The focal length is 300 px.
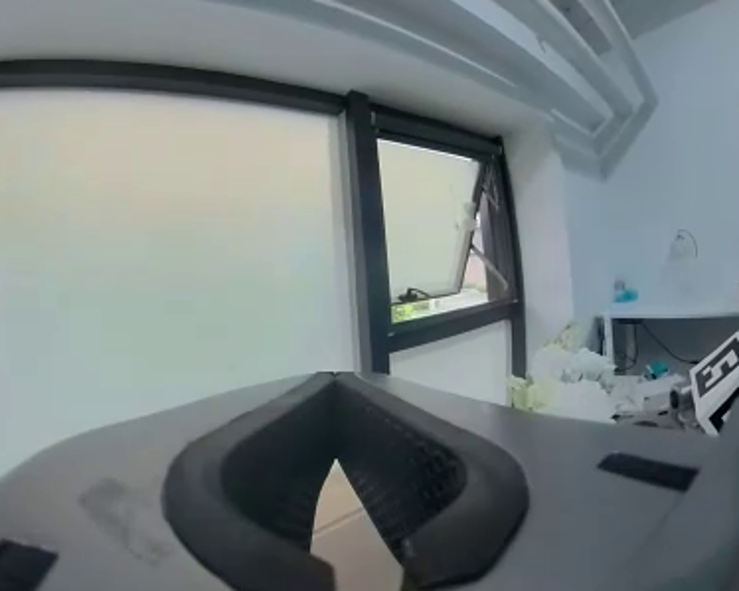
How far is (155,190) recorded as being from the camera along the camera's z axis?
0.666 meters

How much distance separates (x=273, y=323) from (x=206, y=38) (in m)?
0.846

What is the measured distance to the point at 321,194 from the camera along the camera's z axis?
0.962m

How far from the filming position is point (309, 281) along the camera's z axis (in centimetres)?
95.5

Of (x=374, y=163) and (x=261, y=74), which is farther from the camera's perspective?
(x=374, y=163)

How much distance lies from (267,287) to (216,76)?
2.248ft

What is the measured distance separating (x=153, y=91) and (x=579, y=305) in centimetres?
198.9

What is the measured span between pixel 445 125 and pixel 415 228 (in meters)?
0.489

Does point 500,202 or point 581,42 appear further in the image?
point 500,202

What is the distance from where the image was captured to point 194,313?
0.762 meters

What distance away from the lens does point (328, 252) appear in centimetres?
99.1

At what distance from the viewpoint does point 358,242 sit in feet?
3.180

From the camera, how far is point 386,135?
105.5cm

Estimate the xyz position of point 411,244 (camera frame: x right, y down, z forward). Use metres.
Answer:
(0.196, -0.230, 1.351)

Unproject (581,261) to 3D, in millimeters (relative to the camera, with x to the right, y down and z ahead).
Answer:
(1096, -128, 1408)

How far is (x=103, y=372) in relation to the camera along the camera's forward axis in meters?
0.629

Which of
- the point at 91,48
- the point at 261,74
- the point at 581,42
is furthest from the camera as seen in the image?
the point at 581,42

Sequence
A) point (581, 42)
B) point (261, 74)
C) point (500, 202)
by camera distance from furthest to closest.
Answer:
point (500, 202)
point (581, 42)
point (261, 74)

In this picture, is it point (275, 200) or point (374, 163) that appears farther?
point (374, 163)

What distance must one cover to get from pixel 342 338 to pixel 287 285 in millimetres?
271

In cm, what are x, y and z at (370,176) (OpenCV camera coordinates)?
(1.0, -40.1, 96.4)

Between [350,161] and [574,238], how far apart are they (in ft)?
3.783

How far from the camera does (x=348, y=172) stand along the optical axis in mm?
969
